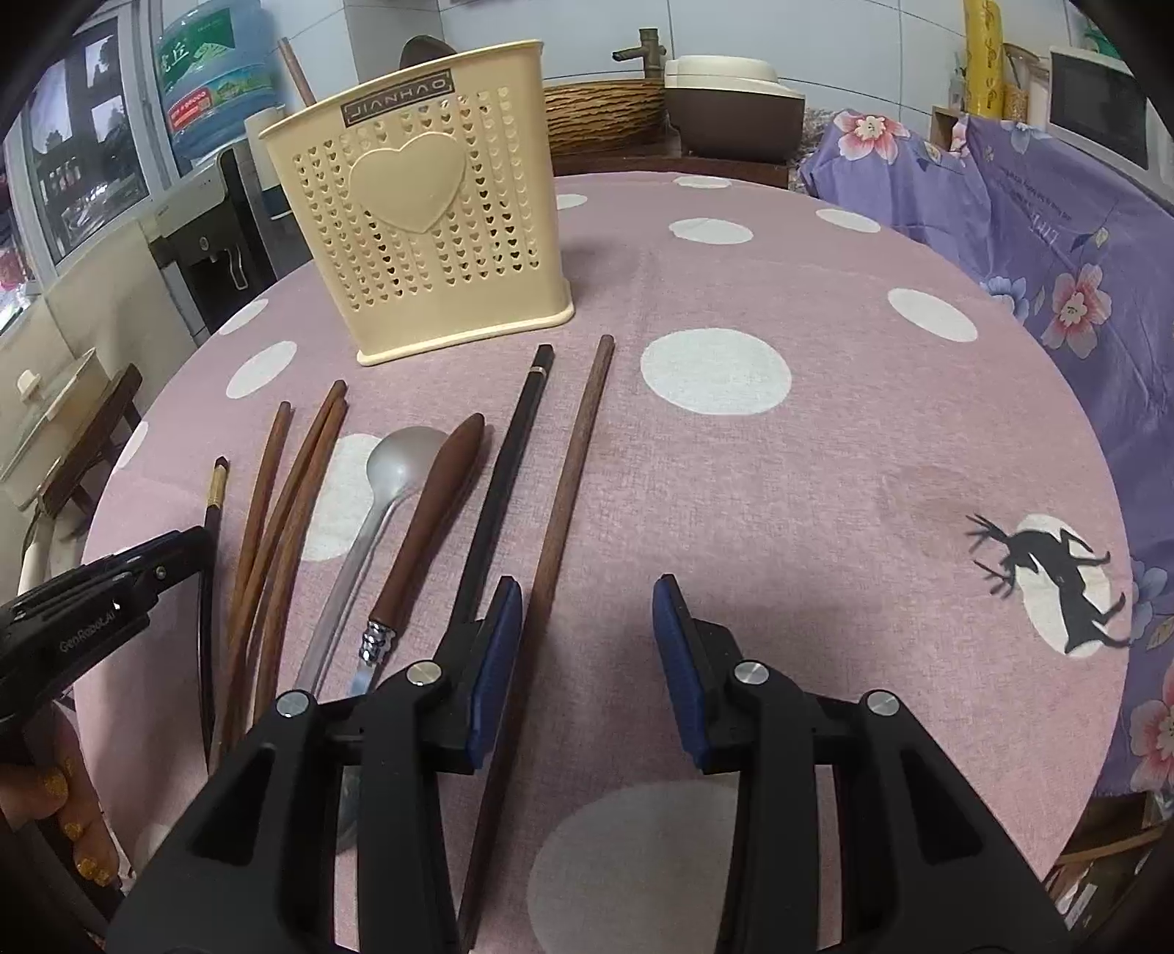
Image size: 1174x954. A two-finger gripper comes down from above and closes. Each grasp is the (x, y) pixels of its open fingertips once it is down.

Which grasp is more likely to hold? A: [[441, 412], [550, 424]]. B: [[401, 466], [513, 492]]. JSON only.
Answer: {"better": "B", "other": "slips"}

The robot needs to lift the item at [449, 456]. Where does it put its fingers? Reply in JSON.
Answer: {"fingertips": [[393, 520], [469, 536]]}

